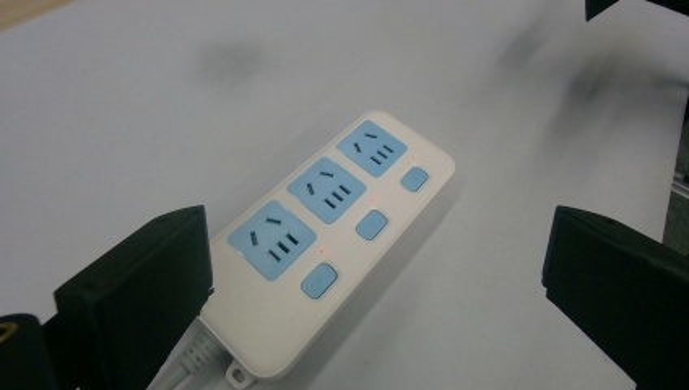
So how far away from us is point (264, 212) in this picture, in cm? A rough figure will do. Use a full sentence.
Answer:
Looking through the camera, point (264, 212) is about 19 cm away.
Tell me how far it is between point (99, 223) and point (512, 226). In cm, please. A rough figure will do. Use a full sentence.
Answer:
The direct distance between point (99, 223) and point (512, 226) works out to 26 cm.
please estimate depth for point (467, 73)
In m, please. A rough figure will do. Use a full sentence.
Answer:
Seen from the camera, point (467, 73) lies at a depth of 0.31 m.
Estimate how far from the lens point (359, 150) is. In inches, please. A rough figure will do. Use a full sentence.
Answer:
Looking through the camera, point (359, 150) is about 8 in away.
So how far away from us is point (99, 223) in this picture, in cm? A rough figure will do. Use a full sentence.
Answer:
From where the picture was taken, point (99, 223) is about 21 cm away.
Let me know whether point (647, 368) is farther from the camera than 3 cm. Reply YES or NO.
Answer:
YES
